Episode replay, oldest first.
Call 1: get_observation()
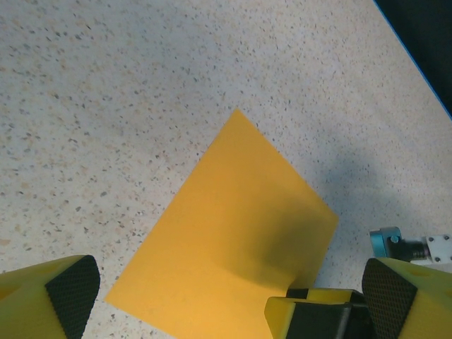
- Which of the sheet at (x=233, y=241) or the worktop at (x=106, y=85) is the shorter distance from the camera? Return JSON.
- {"value": "worktop"}
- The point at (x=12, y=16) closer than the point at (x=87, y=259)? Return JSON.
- {"value": false}
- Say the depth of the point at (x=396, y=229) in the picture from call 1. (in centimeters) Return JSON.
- {"value_cm": 21.6}
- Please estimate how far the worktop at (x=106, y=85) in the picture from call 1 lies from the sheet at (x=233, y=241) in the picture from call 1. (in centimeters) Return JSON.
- {"value_cm": 16.9}
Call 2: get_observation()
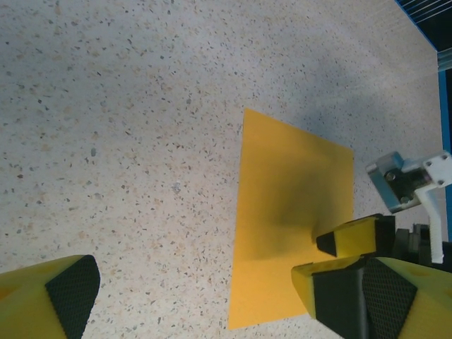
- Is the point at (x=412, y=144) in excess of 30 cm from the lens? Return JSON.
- {"value": true}
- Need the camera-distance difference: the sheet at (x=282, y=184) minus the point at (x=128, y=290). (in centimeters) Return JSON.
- {"value_cm": 10.1}
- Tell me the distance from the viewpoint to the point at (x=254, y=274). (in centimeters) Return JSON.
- {"value_cm": 24.9}
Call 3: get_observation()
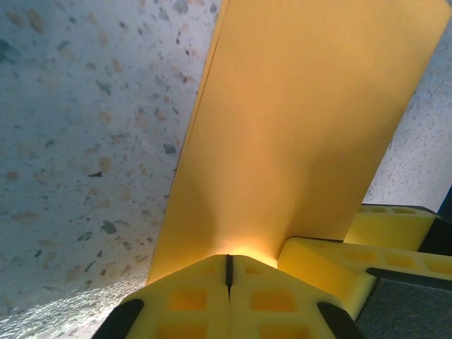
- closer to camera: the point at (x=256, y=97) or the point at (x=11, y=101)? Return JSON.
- {"value": "point at (x=11, y=101)"}
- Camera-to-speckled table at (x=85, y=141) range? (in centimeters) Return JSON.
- {"value_cm": 6.1}
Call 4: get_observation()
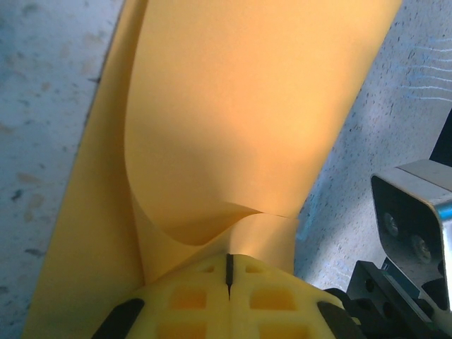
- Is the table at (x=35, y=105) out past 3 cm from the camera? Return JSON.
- {"value": true}
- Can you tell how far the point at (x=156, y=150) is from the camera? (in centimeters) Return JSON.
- {"value_cm": 6.0}
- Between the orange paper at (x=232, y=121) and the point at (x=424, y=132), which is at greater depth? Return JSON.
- {"value": "point at (x=424, y=132)"}
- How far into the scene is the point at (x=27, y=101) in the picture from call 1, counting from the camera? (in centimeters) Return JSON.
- {"value_cm": 17.6}
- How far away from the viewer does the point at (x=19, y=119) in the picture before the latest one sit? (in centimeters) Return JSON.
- {"value_cm": 5.2}
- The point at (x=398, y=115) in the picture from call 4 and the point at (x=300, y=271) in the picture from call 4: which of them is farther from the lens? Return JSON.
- {"value": "point at (x=398, y=115) in the picture from call 4"}
